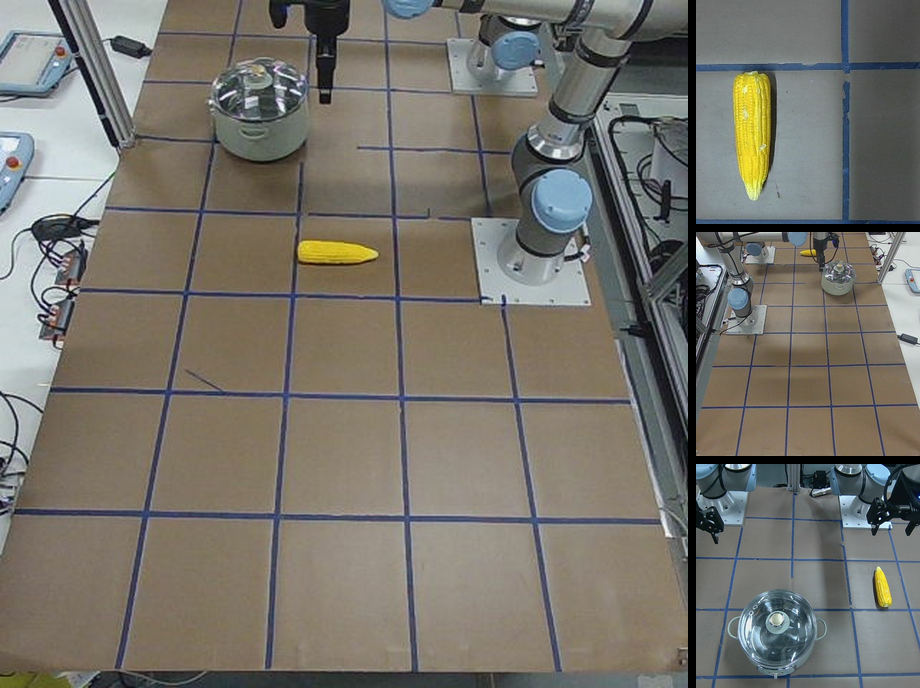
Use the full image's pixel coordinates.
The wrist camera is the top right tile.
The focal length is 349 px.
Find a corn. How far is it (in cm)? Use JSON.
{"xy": [752, 132], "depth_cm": 47.2}
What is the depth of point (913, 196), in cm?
52.1
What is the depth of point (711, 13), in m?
0.496
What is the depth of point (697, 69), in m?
0.507
